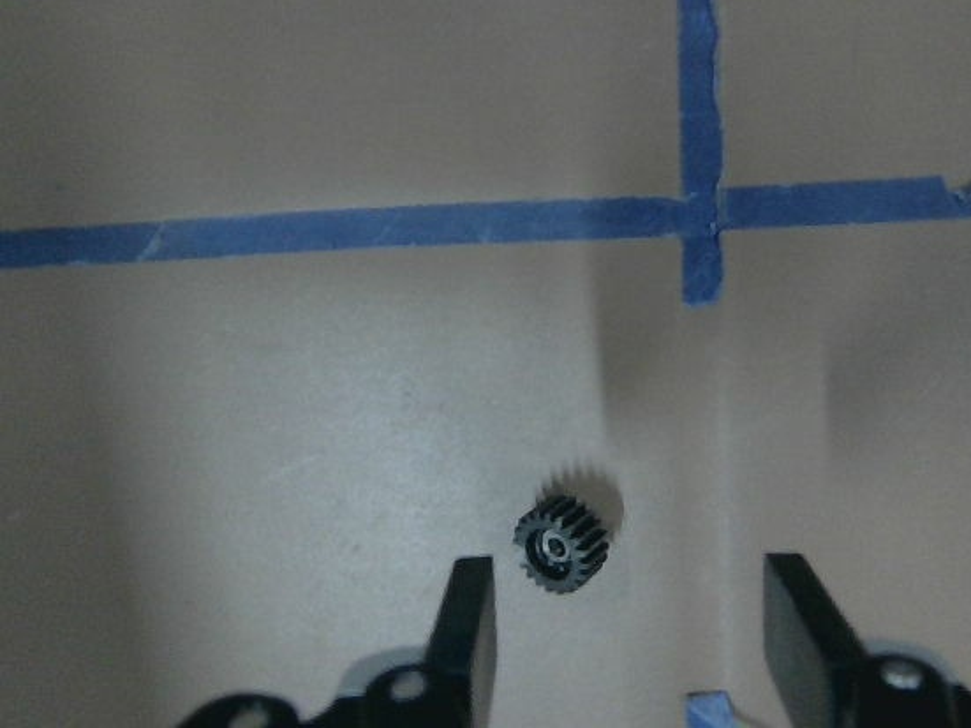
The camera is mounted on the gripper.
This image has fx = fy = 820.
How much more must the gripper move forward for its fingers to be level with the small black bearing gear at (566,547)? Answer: Approximately 4.1 cm.
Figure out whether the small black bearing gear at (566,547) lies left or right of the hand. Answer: Left!
